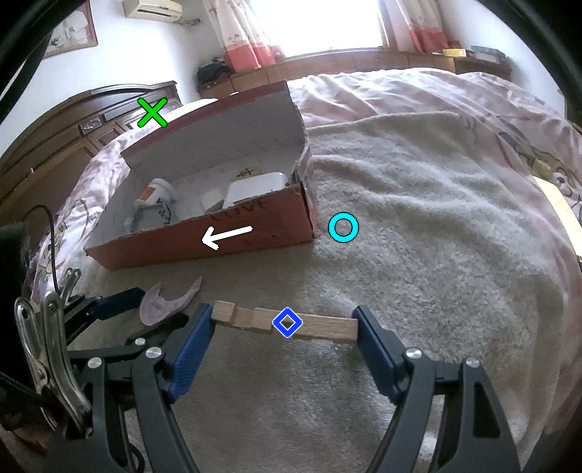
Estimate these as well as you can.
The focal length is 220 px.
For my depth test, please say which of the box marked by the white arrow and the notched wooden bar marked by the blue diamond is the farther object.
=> the box
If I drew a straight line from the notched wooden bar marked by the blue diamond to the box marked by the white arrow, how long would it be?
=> 98 mm
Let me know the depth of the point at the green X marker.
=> 1208 mm
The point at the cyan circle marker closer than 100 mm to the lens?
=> no
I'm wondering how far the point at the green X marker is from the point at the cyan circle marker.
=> 1744 mm
